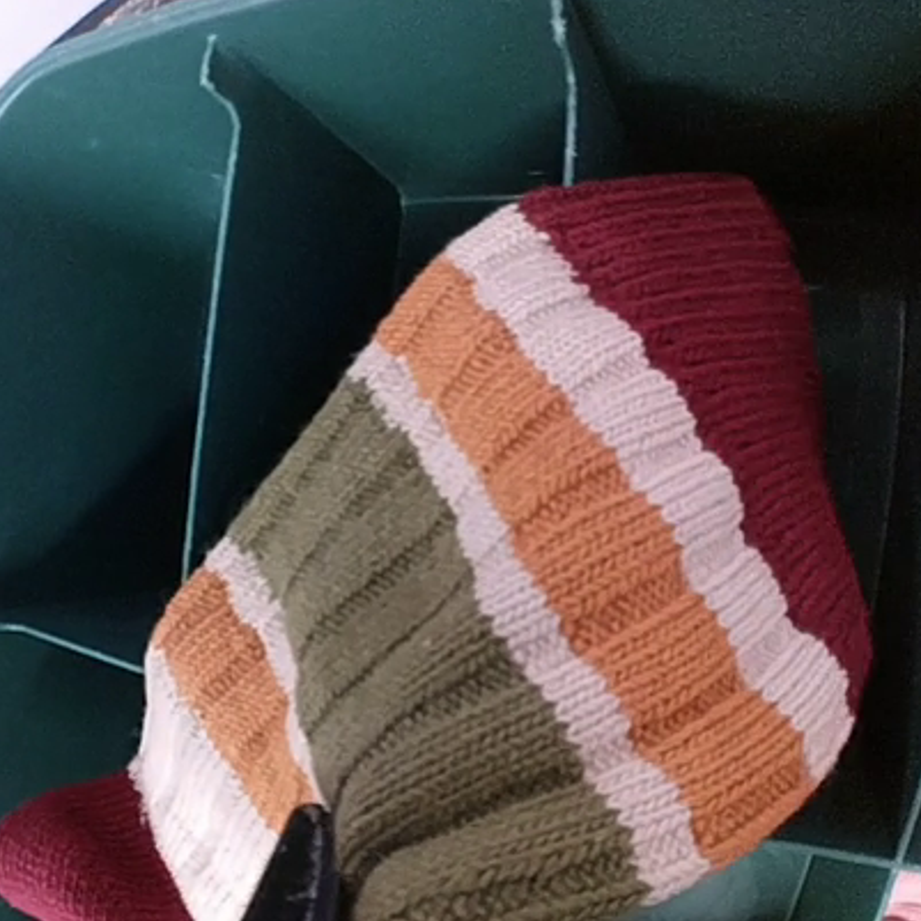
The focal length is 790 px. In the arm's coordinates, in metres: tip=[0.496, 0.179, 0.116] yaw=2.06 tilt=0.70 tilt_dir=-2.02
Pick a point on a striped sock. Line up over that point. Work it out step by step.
Striped sock: at (570, 586)
Where the gripper would land: (578, 654)
Offset right in the picture ~ 0.019 m
Offset up in the picture ~ 0.026 m
Picture right, in the arm's axes = (cos(yaw), sin(yaw)) = (cos(2.06), sin(2.06)) = (-0.470, 0.883)
Picture up, in the arm's axes = (-sin(yaw), cos(yaw)) = (-0.883, -0.470)
Move = offset right * picture right + offset up * picture up = 0.019 * (-0.470, 0.883) + 0.026 * (-0.883, -0.470) = (-0.032, 0.005) m
Goal = tip + move = (0.496, 0.179) + (-0.032, 0.005) = (0.464, 0.184) m
Distance to move = sqrt((-0.032)**2 + 0.005**2) = 0.032 m
Lined up already (within 0.02 m)? 0.032 >= 0.02, so no
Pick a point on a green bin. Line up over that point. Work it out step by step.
Green bin: at (65, 336)
Where the gripper would land: (578, 654)
Offset right in the picture ~ -0.105 m
Offset up in the picture ~ 0.073 m
Picture right, in the arm's axes = (cos(yaw), sin(yaw)) = (cos(2.06), sin(2.06)) = (-0.470, 0.883)
Picture up, in the arm's axes = (-sin(yaw), cos(yaw)) = (-0.883, -0.470)
Move = offset right * picture right + offset up * picture up = -0.105 * (-0.470, 0.883) + 0.073 * (-0.883, -0.470) = (-0.015, -0.127) m
Goal = tip + move = (0.496, 0.179) + (-0.015, -0.127) = (0.481, 0.052) m
Distance to move = sqrt((-0.015)**2 + (-0.127)**2) = 0.128 m
Lined up already (within 0.02 m)? 0.128 >= 0.02, so no
